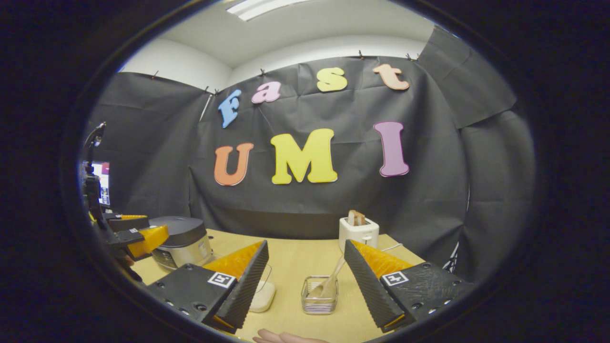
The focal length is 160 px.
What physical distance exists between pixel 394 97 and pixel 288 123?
0.644 meters

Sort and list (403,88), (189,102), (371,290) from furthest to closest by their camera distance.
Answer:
(189,102) → (403,88) → (371,290)

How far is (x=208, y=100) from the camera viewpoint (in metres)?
1.120

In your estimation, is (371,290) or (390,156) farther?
(390,156)

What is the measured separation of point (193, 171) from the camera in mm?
997

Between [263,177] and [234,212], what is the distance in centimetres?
31.2

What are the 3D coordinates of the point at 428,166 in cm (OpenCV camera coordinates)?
(64.3, -10.8, 60.5)

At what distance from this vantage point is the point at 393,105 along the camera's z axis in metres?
0.635

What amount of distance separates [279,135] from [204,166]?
0.642 metres

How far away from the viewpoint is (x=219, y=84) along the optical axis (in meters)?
1.220

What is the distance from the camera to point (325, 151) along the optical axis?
2.496ft

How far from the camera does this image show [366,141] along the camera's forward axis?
0.696 m

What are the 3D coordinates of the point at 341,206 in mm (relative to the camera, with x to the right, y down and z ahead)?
(189, 111, 736)

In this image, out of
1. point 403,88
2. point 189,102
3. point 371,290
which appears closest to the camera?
point 371,290

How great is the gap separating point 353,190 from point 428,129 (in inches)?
22.94

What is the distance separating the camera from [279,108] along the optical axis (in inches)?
33.58

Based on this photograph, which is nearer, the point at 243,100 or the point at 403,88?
the point at 403,88

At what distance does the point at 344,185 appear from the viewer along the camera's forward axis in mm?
727

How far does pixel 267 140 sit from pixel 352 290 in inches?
35.85

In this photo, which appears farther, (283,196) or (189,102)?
(189,102)

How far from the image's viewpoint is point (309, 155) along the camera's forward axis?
787mm

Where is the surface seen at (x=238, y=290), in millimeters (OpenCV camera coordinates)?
(-36, 66, 62)
